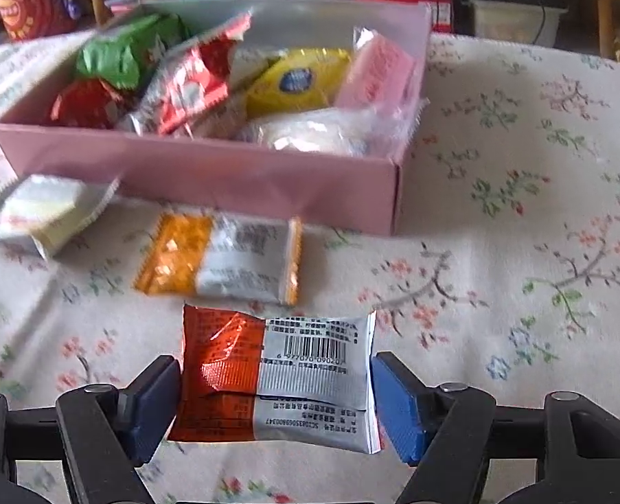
**Question:** Between the surface at (147, 349) and the surface at (171, 85), which is nearer the lens?
**Answer:** It looks like the surface at (147, 349) is nearer.

**Question:** Compute the depth of the surface at (182, 226) in camera coordinates.
**Answer:** Around 9.7 inches.

**Question:** What's the range from the camera to the surface at (565, 108)?
**Answer:** 12.4 inches from the camera.

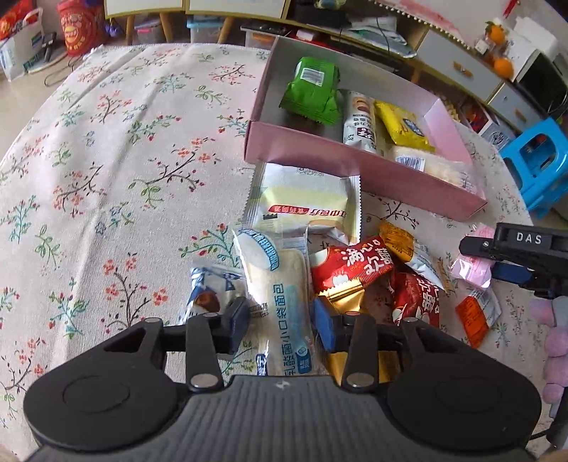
**Question:** Between the surface at (91, 234) and the surface at (486, 111), which is nearer the lens?
**Answer:** It looks like the surface at (91, 234) is nearer.

**Question:** Compute the depth of the surface at (323, 93) in camera coordinates.
**Answer:** Around 8.6 inches.

**Question:** What's the range from the camera to the surface at (477, 189)?
**Answer:** 8.4 inches from the camera.

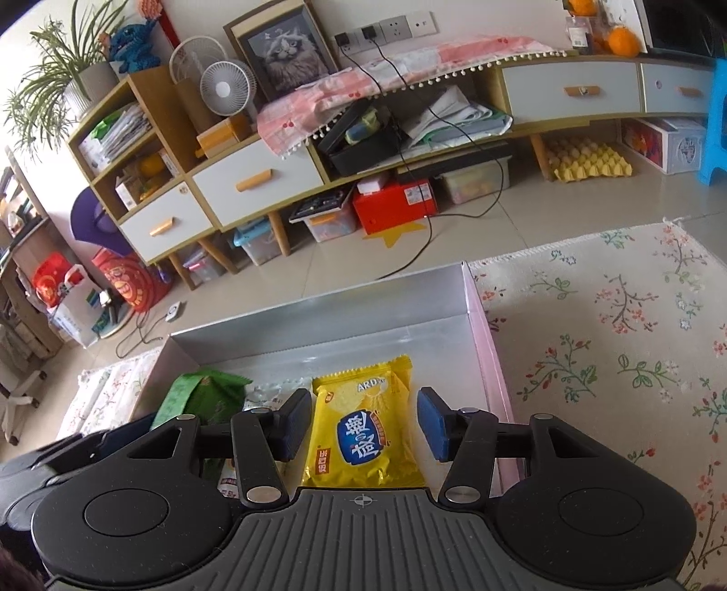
**Question:** Between the surface at (186, 69) and the surface at (449, 400), which is nearer the lens?
**Answer:** It looks like the surface at (449, 400) is nearer.

**Question:** Compute the depth of the surface at (381, 439) in camera coordinates.
**Answer:** Around 6.2 inches.

**Question:** What's the range from the camera to the surface at (429, 238)?
**Answer:** 34.3 inches from the camera.

